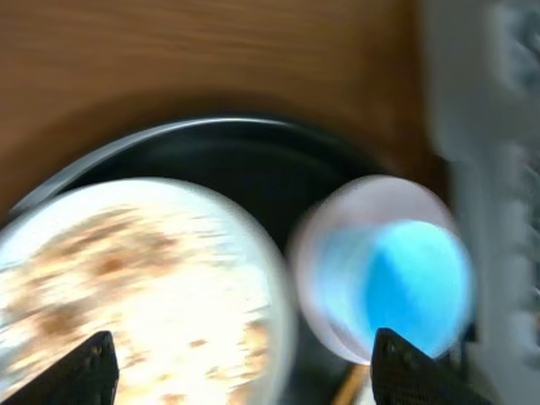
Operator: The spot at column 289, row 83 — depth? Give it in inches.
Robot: about 11.9 inches
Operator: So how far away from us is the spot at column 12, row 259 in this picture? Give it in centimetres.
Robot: about 21.3 centimetres
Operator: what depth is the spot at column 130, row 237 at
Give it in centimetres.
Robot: about 23.9 centimetres
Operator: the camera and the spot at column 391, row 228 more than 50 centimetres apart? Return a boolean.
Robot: false
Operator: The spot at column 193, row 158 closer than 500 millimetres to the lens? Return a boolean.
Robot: true
